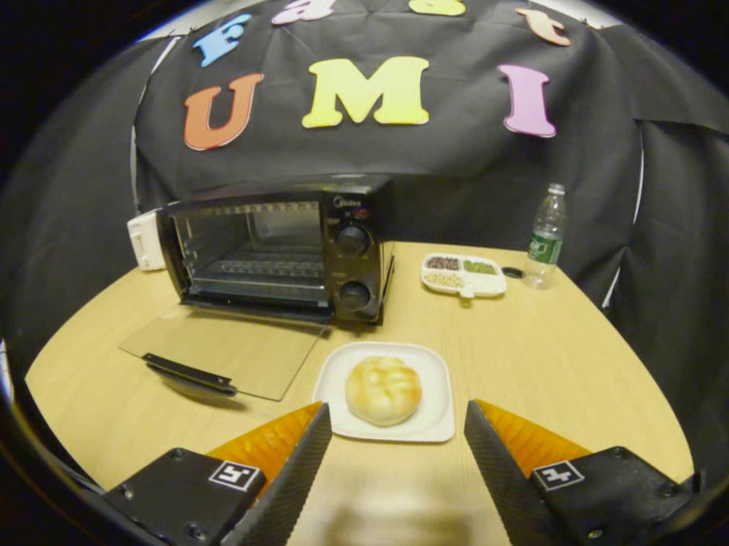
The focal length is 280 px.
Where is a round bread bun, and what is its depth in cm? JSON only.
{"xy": [382, 390], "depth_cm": 24.6}
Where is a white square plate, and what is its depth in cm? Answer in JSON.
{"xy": [432, 423], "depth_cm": 25.4}
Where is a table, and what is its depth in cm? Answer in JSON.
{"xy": [575, 371], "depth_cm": 30.6}
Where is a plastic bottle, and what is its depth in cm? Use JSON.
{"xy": [545, 237], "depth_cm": 44.2}
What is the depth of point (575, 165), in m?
0.596
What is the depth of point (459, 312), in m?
0.432
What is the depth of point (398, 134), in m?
0.611
